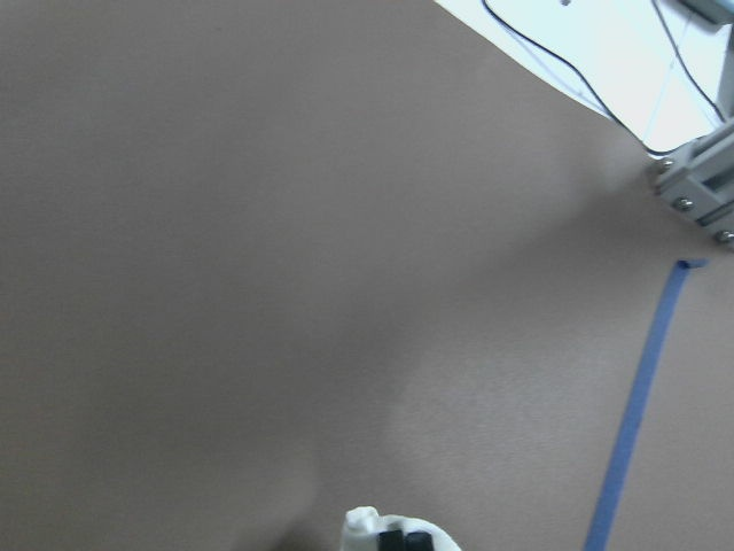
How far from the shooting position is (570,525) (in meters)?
0.22

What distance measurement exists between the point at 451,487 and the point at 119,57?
0.23 metres

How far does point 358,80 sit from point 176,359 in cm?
16.4

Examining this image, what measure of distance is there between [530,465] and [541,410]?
0.02 metres

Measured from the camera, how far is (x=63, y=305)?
0.19 metres

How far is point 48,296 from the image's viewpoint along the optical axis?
0.19 metres

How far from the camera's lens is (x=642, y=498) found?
0.764 ft

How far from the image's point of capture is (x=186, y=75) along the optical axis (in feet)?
0.80

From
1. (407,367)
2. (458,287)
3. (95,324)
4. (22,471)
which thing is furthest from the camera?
(458,287)

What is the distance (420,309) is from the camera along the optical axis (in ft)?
0.77

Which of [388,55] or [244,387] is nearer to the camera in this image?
[244,387]

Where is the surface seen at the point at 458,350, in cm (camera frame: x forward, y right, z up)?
(23.2, 3.9, -3.1)

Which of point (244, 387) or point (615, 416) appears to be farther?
point (615, 416)

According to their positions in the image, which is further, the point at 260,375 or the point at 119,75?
the point at 119,75

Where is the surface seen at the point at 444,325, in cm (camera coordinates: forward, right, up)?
(23.4, 3.4, -2.1)

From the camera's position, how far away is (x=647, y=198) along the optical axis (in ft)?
0.99

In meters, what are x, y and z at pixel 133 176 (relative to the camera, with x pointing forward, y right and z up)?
(0.217, -0.095, 0.042)

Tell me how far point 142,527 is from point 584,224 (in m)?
0.24

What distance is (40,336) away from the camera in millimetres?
186

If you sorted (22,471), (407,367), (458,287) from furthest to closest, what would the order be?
(458,287) > (407,367) > (22,471)

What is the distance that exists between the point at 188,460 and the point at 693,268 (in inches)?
10.78

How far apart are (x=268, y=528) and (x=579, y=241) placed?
0.20m

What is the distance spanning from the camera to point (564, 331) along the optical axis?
252 mm
